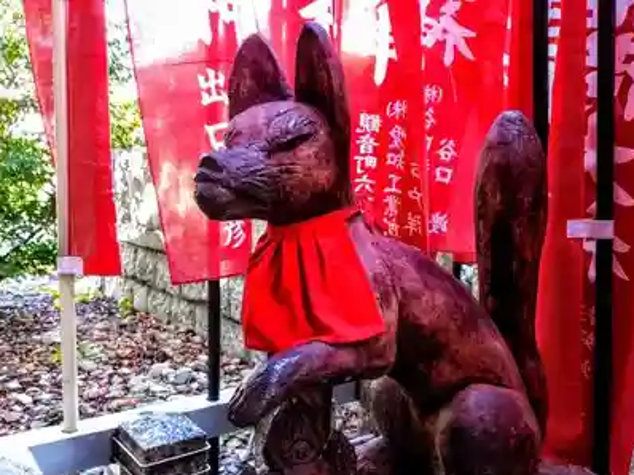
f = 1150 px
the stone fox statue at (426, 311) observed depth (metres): 1.5
